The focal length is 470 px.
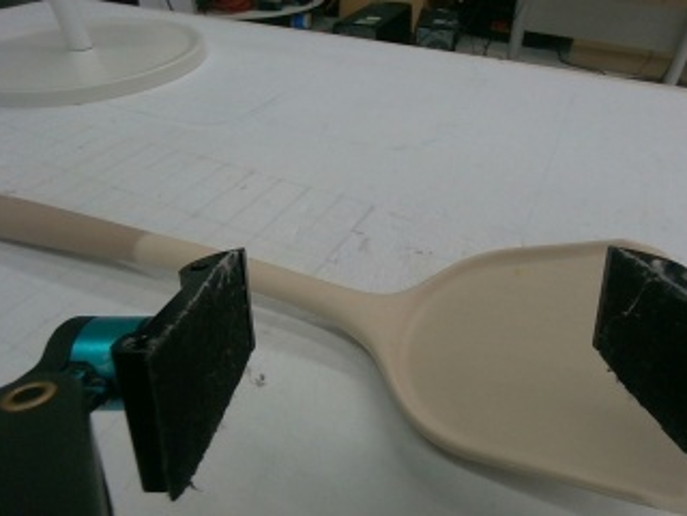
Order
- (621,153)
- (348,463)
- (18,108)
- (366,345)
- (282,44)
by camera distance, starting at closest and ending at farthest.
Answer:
(348,463) → (366,345) → (621,153) → (18,108) → (282,44)

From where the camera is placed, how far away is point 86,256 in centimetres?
22.0

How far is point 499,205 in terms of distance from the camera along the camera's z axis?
240 millimetres

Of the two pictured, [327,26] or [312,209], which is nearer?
[312,209]

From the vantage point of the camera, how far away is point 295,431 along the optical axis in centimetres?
15.0

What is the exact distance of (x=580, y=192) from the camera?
9.74 inches

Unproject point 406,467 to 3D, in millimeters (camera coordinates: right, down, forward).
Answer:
(19, 63, 138)

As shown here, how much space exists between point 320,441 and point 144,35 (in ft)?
1.474

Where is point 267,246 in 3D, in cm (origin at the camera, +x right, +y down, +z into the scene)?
(-3.5, -0.6, 22.1)

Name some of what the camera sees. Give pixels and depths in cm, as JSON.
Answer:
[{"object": "blade", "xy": [505, 355], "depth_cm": 15.1}, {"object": "handle", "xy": [59, 231], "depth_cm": 21.2}]

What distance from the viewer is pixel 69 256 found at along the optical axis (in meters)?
0.221

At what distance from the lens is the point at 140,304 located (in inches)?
7.69

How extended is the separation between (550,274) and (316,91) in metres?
0.262

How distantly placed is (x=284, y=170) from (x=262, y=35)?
28.9 cm

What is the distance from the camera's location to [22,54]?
420 mm

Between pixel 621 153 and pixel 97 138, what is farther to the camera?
pixel 97 138

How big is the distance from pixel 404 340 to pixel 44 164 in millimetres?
251

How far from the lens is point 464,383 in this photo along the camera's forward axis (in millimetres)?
149
